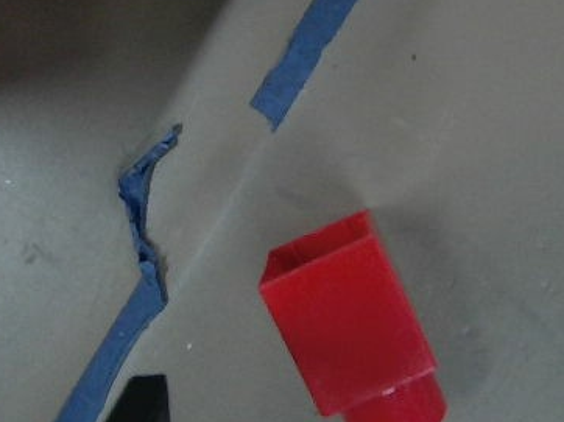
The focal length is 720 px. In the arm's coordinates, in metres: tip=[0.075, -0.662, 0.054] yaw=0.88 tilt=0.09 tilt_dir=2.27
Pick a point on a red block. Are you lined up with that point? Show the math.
Red block: at (331, 288)
Where the gripper would land: (380, 367)
Gap right in the picture ≈ -0.011 m
Gap up in the picture ≈ 0.020 m
Picture right, in the arm's axes = (cos(yaw), sin(yaw)) = (cos(0.88), sin(0.88)) = (0.637, 0.771)
Picture up, in the arm's axes = (-sin(yaw), cos(yaw)) = (-0.771, 0.637)
Move = gap right × picture right + gap up × picture up = -0.011 × (0.637, 0.771) + 0.020 × (-0.771, 0.637) = (-0.022, 0.004) m
Target = tip + move = (0.075, -0.662) + (-0.022, 0.004) = (0.053, -0.658) m
Length of the move = √((-0.022)² + 0.004²) = 0.022 m
Lined up (within 0.02 m)? 0.022 ≥ 0.02, so no
